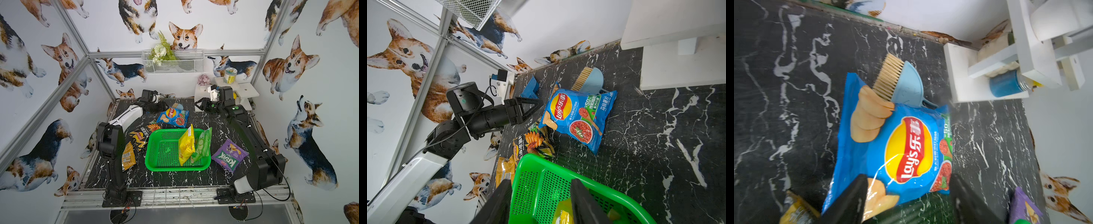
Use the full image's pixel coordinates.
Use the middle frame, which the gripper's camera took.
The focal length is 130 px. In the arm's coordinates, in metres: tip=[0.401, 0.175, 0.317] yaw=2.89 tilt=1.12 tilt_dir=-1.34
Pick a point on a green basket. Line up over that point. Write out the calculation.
Green basket: pixel (609, 189)
Where the gripper would land: (632, 182)
Gap right in the picture ~ -0.021 m
Gap up in the picture ~ -0.013 m
Picture right, in the arm's axes = (cos(yaw), sin(yaw)) = (cos(2.89), sin(2.89)) = (-0.969, 0.249)
Picture up, in the arm's axes = (-sin(yaw), cos(yaw)) = (-0.249, -0.969)
Move = gap right * picture right + gap up * picture up = -0.021 * (-0.969, 0.249) + (-0.013) * (-0.249, -0.969) = (0.024, 0.007) m
Goal = tip + move = (0.401, 0.175) + (0.024, 0.007) = (0.425, 0.182) m
Length of the move = sqrt(0.024**2 + 0.007**2) = 0.025 m
Already lined up (within 0.02 m)? 0.025 >= 0.02, so no
